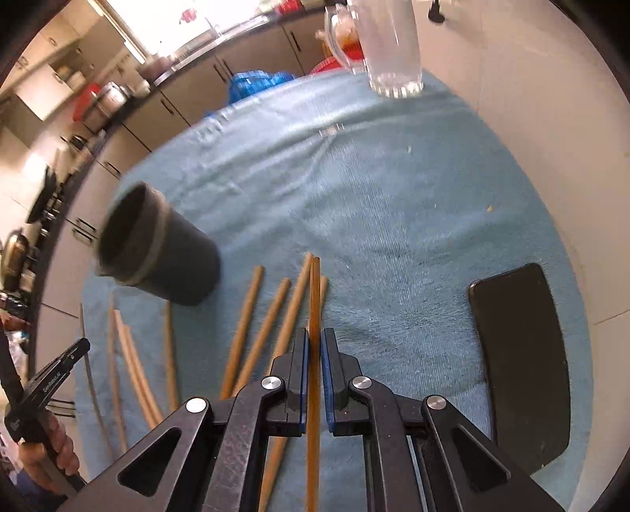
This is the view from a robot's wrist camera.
**Question:** What's the distance from my viewpoint to the dark cup seen at [158, 248]?
**Answer:** The dark cup seen at [158, 248] sits about 0.161 m away.

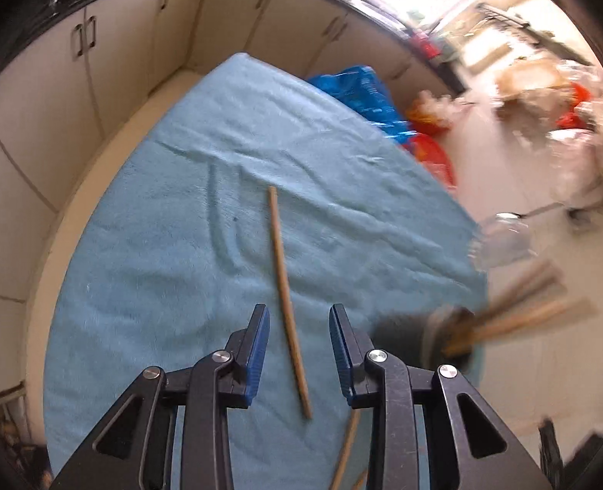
**Question:** What's the distance from my viewpoint to the spot at pixel [127, 332]?
**Answer:** The spot at pixel [127, 332] sits about 0.142 m away.

